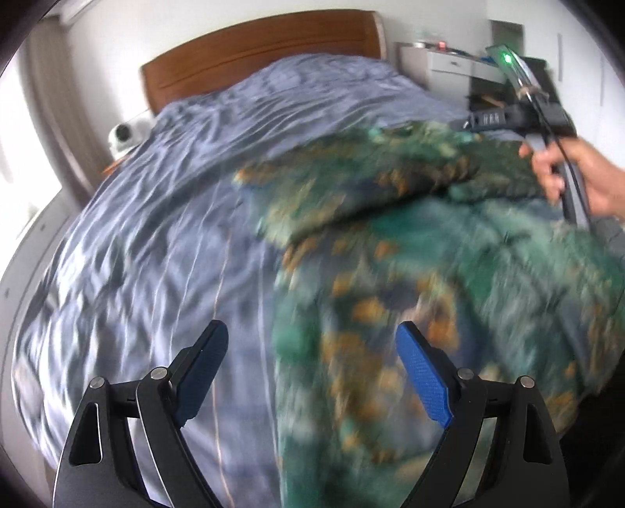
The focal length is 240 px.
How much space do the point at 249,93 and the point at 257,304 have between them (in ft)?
4.431

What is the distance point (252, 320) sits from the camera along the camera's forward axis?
22.3cm

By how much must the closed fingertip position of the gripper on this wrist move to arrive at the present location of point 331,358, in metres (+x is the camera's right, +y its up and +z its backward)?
(0.015, -0.037, -0.034)

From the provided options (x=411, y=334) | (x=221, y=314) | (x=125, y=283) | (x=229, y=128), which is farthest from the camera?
(x=229, y=128)

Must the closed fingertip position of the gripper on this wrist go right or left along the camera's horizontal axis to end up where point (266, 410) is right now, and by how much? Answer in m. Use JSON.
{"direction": "left", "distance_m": 0.035}

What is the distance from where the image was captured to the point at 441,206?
0.266 m

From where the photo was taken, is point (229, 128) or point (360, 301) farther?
point (229, 128)

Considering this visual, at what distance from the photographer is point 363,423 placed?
0.130m

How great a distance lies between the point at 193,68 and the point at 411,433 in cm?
193.5

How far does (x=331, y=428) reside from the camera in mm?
130

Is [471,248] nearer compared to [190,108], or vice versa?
[471,248]

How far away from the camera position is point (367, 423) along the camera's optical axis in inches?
5.11

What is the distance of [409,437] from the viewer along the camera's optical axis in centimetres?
11.8

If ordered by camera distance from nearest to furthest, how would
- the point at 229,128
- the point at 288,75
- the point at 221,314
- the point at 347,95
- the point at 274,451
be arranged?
the point at 274,451 → the point at 221,314 → the point at 229,128 → the point at 347,95 → the point at 288,75

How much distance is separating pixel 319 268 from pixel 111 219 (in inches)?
20.98

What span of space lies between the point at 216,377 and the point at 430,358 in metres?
0.183

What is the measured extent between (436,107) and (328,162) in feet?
2.086

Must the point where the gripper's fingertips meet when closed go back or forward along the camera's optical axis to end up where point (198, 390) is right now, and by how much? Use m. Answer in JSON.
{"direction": "back", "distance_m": 0.058}

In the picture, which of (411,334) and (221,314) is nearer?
(411,334)

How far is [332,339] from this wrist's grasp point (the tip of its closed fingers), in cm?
5.3

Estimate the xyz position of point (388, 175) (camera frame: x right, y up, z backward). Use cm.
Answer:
(9.9, 10.8, -28.7)

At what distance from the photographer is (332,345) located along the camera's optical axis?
0.560ft

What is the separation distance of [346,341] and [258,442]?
110 millimetres

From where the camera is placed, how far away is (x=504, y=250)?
0.202 m

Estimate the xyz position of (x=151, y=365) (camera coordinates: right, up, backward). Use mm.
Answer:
(-175, -116, -202)

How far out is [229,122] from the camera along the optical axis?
791 mm

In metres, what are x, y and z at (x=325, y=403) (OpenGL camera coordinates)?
(0.010, -0.098, -0.143)
